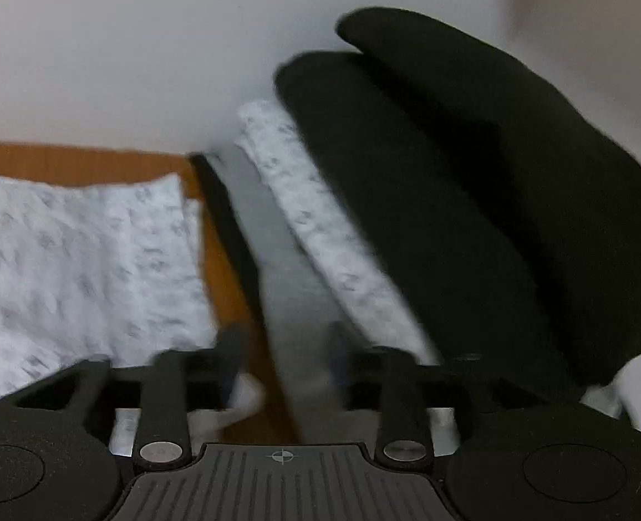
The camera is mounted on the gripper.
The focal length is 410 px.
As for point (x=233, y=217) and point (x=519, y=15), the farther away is point (x=519, y=15).
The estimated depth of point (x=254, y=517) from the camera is 44 millimetres.
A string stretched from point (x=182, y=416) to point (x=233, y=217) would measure 201 millimetres.
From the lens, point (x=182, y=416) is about 68 millimetres away.
